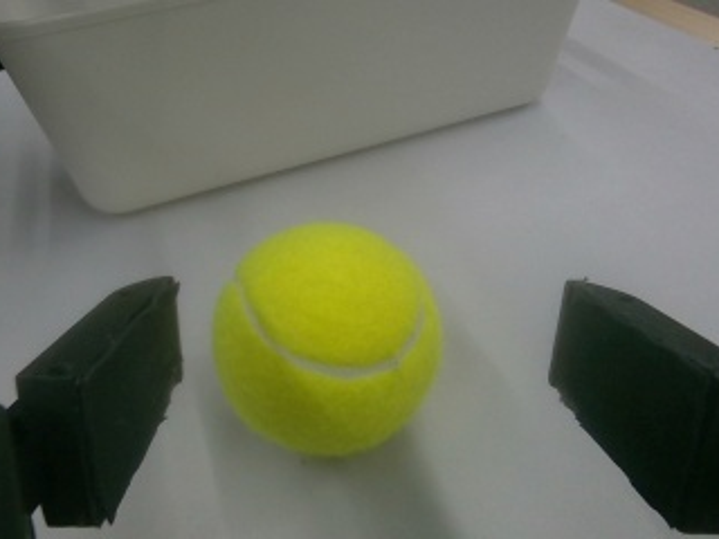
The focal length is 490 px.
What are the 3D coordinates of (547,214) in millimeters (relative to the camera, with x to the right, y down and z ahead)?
(86, -25, 234)

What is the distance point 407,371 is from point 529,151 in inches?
7.28

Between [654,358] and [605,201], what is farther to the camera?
[605,201]

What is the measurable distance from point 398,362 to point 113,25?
0.507 feet

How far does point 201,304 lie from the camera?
0.639 ft

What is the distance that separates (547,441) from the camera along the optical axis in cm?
16.0

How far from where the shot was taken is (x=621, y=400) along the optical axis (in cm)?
8.2

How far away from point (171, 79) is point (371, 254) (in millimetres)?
125

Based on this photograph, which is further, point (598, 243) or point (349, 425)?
point (598, 243)

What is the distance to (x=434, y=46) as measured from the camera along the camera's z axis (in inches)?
9.23

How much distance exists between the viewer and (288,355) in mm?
114

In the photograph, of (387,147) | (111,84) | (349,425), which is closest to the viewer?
(349,425)

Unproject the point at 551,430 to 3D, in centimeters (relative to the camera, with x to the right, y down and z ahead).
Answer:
(6.2, 5.2, 16.2)

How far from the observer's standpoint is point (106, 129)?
0.628 feet

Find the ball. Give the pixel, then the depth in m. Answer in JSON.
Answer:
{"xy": [329, 337], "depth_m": 0.114}

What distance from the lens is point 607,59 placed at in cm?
34.0

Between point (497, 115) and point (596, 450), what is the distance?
7.75 inches

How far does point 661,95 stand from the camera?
0.308 m
